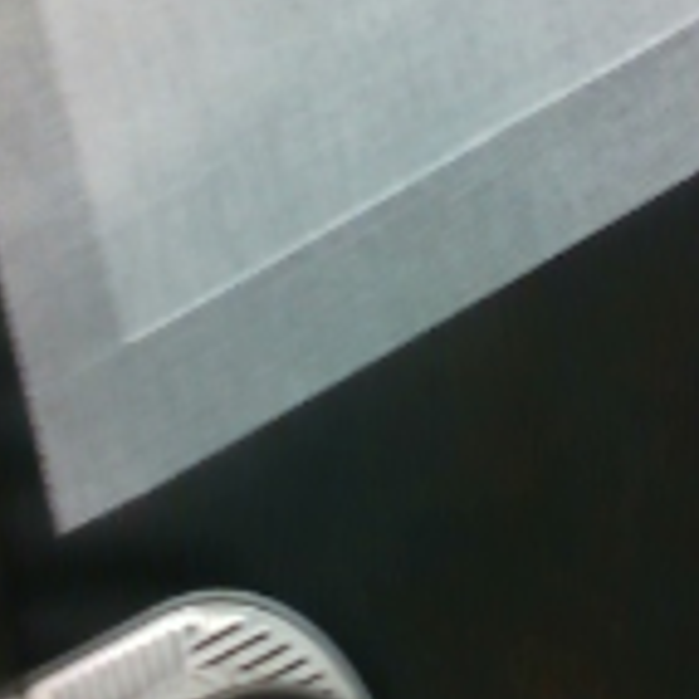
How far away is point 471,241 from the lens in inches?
19.92

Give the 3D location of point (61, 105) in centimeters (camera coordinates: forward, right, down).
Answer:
(51.5, -12.1, -6.9)

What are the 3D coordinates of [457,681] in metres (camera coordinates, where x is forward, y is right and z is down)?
(0.489, 0.044, 0.091)

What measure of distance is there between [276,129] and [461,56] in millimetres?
82

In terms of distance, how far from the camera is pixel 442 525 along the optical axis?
49.5 cm

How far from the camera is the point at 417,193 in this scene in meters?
0.509

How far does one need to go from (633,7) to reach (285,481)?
0.201 metres

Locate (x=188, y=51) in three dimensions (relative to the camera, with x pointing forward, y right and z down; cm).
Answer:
(51.6, -6.8, -8.5)

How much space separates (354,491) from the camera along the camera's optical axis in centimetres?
49.7

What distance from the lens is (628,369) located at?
0.499 m

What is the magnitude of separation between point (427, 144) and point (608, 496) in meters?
0.125

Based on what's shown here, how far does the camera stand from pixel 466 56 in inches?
20.21

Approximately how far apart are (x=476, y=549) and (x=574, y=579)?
0.135 feet

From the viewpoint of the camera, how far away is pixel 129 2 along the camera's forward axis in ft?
1.702

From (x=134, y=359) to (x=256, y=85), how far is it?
9.3 cm

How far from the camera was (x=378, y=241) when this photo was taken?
507mm

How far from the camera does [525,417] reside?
49.8 cm

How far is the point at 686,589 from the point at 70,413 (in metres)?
0.258
